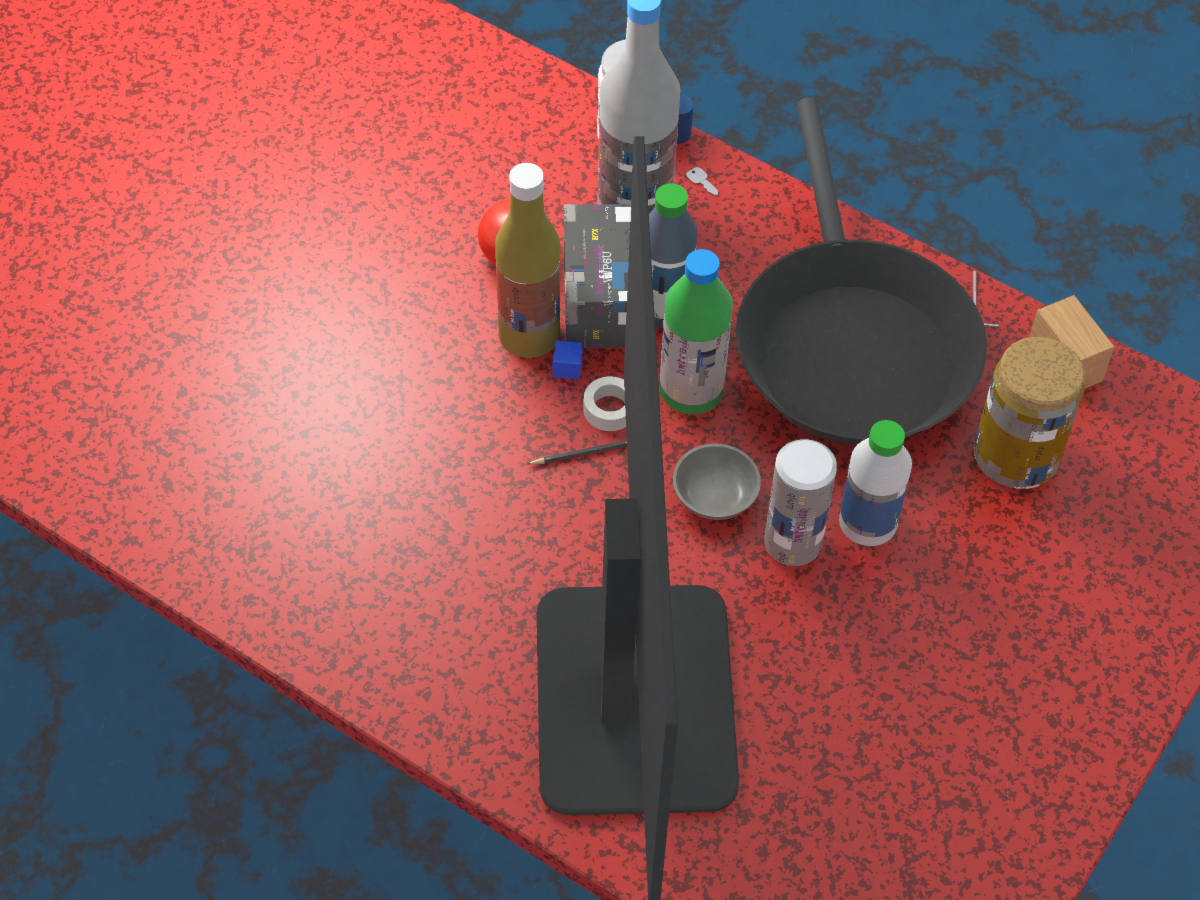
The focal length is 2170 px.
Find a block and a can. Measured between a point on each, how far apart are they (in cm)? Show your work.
Block: pixel (1077, 335), depth ≈ 206.1 cm
Can: pixel (799, 502), depth ≈ 188.5 cm
Difference across the image ≈ 32.0 cm
Depth difference = 206.1 − 188.5 = 17.6 cm
Total distance = √(difference across the image² + depth difference²) = √(32.0² + 17.6²) = 36.5 cm
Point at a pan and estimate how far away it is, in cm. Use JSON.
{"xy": [857, 327], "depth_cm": 212.7}
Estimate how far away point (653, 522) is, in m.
1.49
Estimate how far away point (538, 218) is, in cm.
196.2
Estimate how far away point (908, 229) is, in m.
3.25
